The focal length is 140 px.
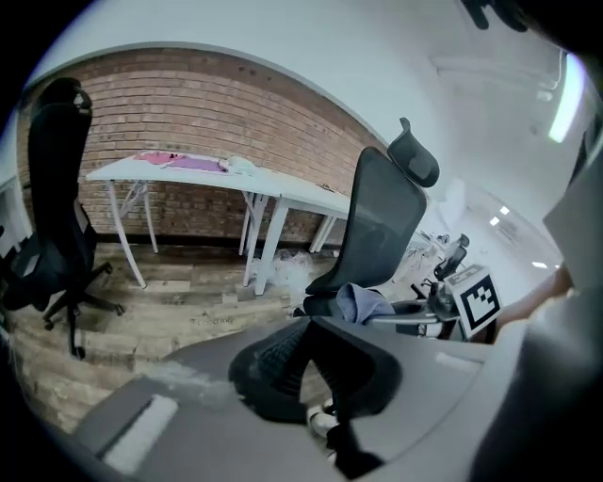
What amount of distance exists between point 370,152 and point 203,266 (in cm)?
121.2

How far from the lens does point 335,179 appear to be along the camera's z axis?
125.9 cm

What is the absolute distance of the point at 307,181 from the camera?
110.8 cm

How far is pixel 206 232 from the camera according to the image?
1.04 m

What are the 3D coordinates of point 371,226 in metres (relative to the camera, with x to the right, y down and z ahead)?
(0.217, -0.074, 0.447)

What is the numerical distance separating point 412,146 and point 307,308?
0.71 meters

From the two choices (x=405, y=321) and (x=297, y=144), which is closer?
(x=405, y=321)

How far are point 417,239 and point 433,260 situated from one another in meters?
3.85

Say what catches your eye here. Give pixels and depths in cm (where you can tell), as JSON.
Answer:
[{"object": "table", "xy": [189, 174], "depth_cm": 38.9}, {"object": "brick wall", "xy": [189, 104]}, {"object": "chair", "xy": [378, 227], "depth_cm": 46.3}, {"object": "cloth", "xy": [363, 302], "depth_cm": 19.2}]

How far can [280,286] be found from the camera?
3.598ft

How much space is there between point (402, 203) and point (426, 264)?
14.075ft

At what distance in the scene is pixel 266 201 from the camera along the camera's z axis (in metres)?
0.65

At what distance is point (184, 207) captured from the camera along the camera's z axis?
2.767 ft

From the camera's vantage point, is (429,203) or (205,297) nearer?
(205,297)

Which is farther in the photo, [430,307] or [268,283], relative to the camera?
[268,283]

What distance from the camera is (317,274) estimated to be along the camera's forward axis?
140.2cm

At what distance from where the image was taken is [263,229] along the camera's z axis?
4.221ft

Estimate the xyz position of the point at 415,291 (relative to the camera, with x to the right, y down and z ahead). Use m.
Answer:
(0.526, 0.208, 0.577)
